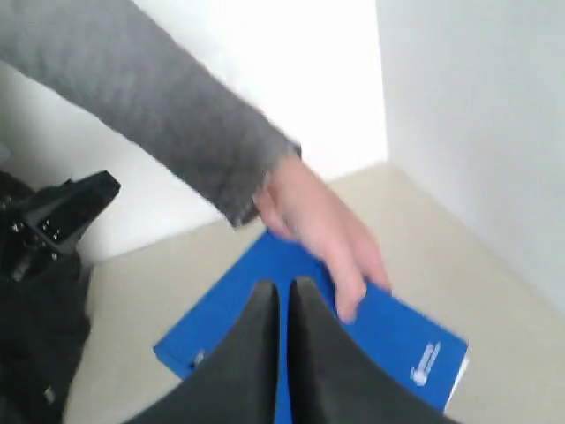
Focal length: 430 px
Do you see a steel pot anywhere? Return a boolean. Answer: False
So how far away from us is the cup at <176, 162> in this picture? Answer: The camera can't see the cup from here.
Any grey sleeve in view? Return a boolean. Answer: True
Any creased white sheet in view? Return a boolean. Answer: False
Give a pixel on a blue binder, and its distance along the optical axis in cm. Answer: <402, 340>, 31.4 cm
